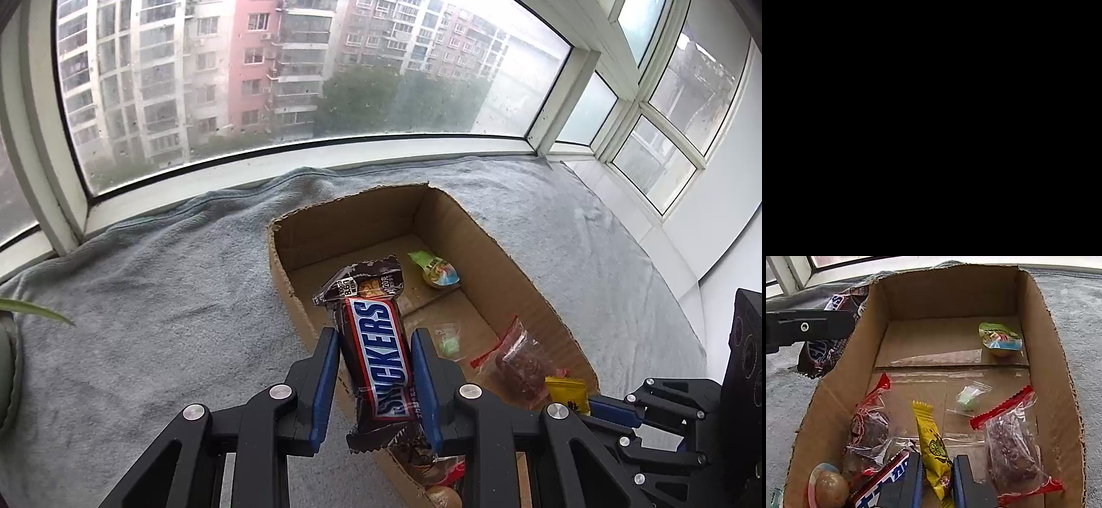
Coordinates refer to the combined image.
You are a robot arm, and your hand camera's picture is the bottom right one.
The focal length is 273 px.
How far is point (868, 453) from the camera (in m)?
0.179
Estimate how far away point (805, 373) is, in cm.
16.9
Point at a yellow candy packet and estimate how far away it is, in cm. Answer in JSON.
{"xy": [934, 454], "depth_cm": 11.8}
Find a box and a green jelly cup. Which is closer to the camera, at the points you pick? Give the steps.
Box: at (1057, 362), depth ≈ 17.6 cm
Green jelly cup: at (1000, 340), depth ≈ 23.6 cm
Depths: 17.6 < 23.6
Closer to the camera: box
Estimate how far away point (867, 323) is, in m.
0.267
